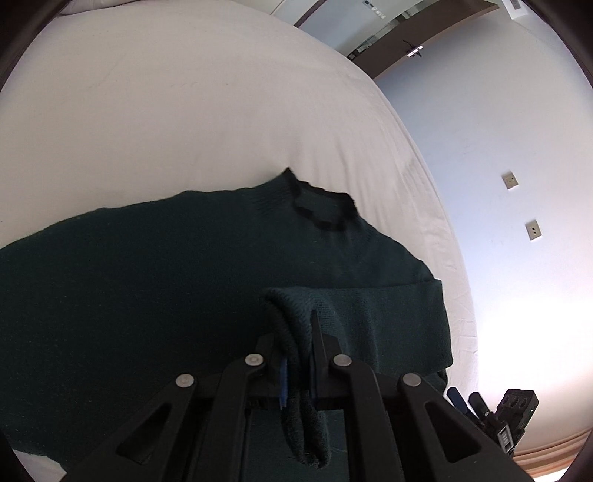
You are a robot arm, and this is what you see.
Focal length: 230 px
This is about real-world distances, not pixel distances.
As the crow flies, the point at (x=466, y=228) to the point at (x=345, y=219) is 119.9 cm.
As the crow flies, the point at (x=228, y=171) to the point at (x=177, y=155) is 4.4 cm.
As the crow flies, the point at (x=287, y=182) to the point at (x=302, y=70) is 35.6 cm.
The depth at the point at (x=177, y=155) is 14.2 cm.
Of the point at (x=228, y=171) and the point at (x=302, y=70), the shallower in depth is the point at (x=228, y=171).
When the point at (x=241, y=350) and the point at (x=345, y=219) are compared by camera distance, the farther is the point at (x=345, y=219).
